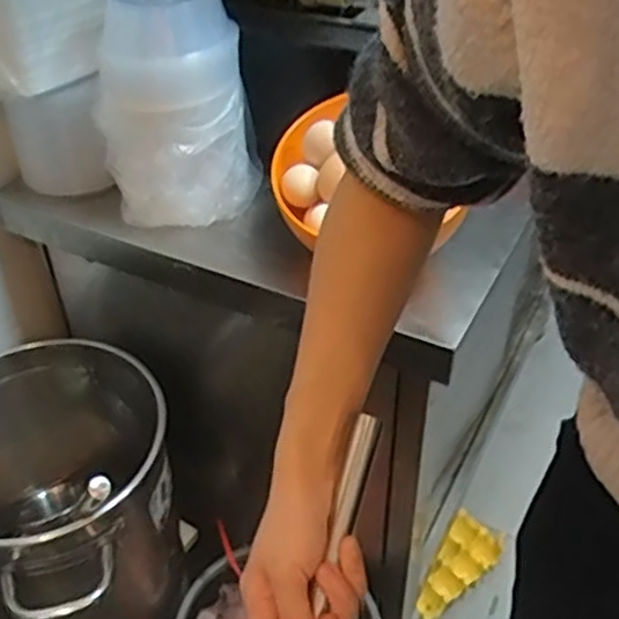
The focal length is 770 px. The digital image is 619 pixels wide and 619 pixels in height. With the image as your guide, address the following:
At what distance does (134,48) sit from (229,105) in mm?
114

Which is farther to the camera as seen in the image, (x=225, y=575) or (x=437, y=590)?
(x=437, y=590)

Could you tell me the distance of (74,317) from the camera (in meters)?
1.127

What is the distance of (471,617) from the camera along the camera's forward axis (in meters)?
1.287

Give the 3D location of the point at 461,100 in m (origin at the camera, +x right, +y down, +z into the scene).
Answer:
(0.057, -0.079, 0.293)

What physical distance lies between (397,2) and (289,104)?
609 millimetres

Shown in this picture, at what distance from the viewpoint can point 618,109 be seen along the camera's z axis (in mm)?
259

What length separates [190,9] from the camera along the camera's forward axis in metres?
0.757

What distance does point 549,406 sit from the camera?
62.30 inches

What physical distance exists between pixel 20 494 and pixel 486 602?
0.777 metres

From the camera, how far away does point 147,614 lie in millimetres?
1044

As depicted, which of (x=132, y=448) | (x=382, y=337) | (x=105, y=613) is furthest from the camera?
(x=132, y=448)

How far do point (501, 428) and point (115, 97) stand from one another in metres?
1.072

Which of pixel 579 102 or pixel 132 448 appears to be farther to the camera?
pixel 132 448

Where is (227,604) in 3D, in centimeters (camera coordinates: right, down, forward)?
(-10.7, 38.4, 99.5)

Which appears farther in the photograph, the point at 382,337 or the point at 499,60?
the point at 382,337

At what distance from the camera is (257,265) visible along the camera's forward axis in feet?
2.741

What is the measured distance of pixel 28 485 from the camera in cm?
108.1

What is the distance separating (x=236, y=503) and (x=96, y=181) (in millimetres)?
554

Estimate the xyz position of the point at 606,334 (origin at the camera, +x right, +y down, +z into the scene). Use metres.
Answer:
(0.123, 0.011, 0.328)

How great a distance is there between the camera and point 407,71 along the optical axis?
36.5cm

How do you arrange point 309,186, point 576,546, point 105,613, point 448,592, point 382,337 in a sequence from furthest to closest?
1. point 448,592
2. point 105,613
3. point 309,186
4. point 576,546
5. point 382,337

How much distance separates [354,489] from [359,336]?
9.6 centimetres
